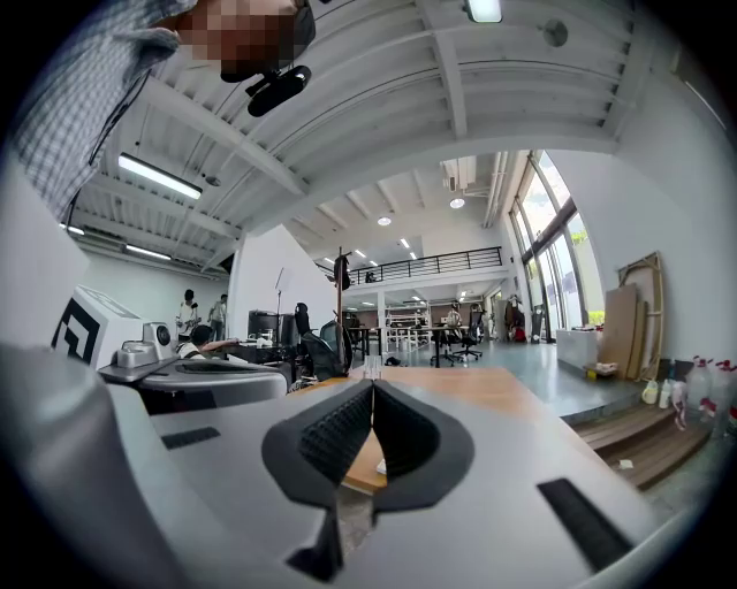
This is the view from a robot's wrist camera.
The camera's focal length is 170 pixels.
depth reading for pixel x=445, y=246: 5.78 metres
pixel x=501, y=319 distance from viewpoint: 4.62 metres
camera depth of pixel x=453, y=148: 1.29 metres
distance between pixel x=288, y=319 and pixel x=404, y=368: 3.05 metres
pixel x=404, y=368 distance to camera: 1.14 metres
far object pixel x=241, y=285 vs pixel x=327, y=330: Pixel x=241, y=285
